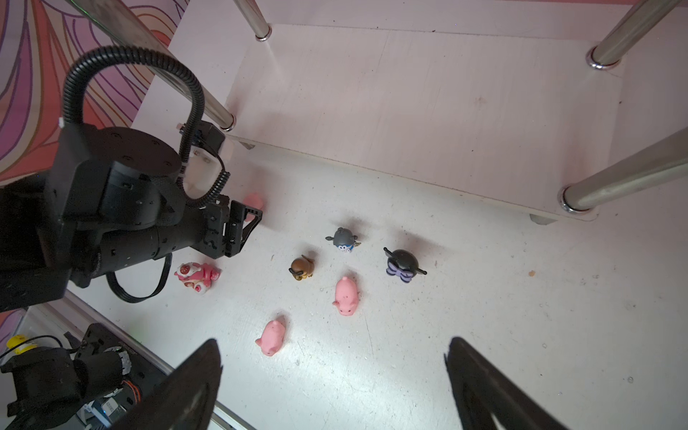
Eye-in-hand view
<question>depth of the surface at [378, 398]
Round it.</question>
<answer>32 cm from the camera.</answer>
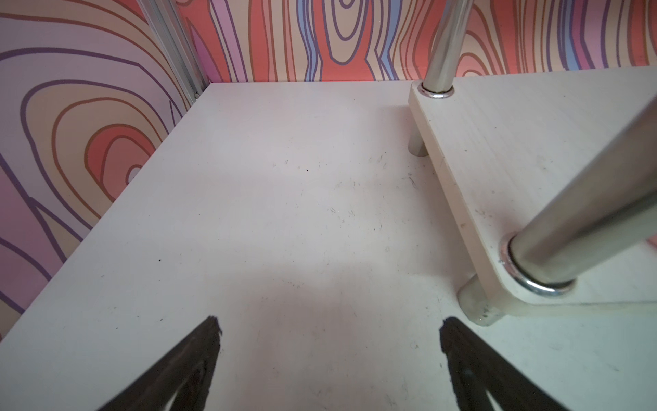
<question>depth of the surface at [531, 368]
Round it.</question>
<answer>14 cm from the camera.</answer>
